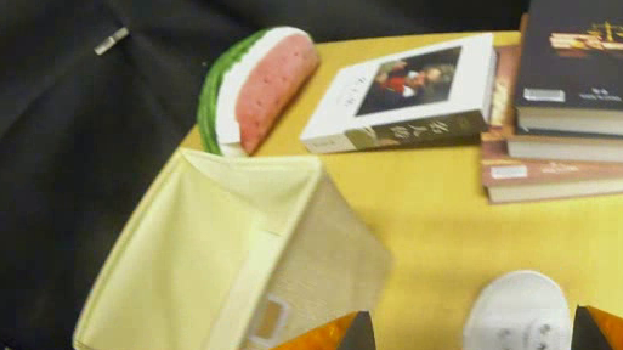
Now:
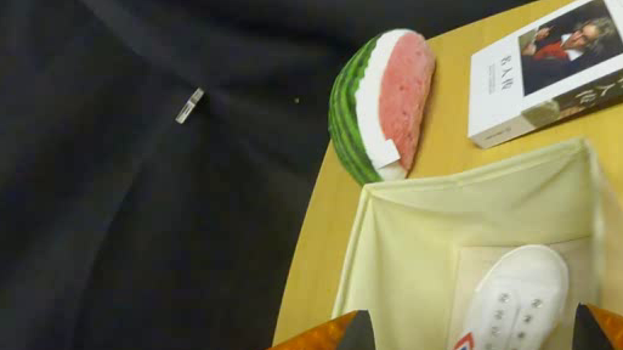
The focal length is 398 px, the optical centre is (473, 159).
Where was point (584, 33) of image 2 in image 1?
[427, 75]
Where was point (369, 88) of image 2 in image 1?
[239, 72]
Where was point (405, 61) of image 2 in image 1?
[279, 57]
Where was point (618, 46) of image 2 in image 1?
[444, 94]
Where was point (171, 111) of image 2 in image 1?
[94, 41]
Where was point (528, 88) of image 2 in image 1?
[360, 111]
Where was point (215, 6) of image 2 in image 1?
out of view
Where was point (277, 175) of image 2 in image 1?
[163, 126]
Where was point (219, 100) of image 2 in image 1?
[138, 44]
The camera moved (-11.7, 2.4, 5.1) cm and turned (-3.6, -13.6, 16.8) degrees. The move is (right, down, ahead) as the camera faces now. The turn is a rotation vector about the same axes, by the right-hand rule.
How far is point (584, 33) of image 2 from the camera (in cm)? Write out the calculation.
Same point in image 1: (427, 75)
Lens distortion: too large to triangulate
Estimated depth ~ 46.1 cm
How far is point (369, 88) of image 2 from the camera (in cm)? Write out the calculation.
Same point in image 1: (239, 72)
Lens distortion: too large to triangulate
Estimated depth ~ 53.8 cm
